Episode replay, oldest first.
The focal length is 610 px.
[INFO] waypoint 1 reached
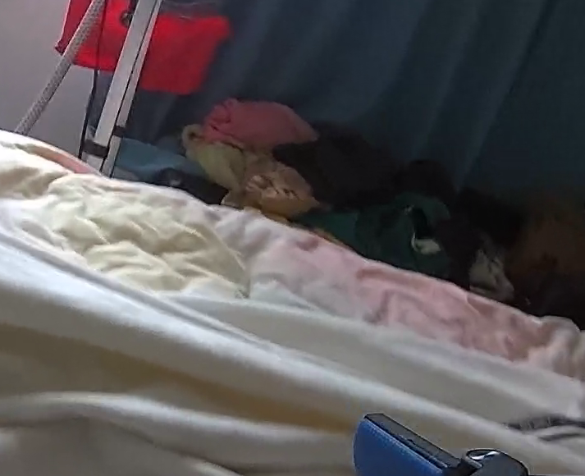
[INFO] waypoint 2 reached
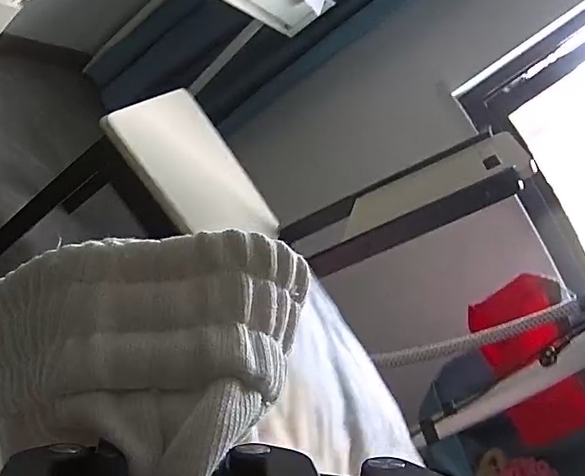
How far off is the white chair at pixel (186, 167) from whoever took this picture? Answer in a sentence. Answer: It's about 1.14 m away.
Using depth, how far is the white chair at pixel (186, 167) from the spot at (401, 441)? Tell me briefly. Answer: Estimated: 0.68 m.
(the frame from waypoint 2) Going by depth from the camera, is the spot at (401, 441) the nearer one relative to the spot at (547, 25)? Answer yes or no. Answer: Yes.
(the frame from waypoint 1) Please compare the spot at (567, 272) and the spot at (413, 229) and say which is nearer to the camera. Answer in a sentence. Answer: The spot at (413, 229) is closest.
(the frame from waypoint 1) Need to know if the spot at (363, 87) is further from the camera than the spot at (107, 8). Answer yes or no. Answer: Yes.
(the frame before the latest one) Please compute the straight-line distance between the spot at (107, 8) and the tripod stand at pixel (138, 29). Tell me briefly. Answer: About 0.12 m, straight-line.
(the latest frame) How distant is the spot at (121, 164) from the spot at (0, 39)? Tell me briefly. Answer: Roughly 0.84 m.
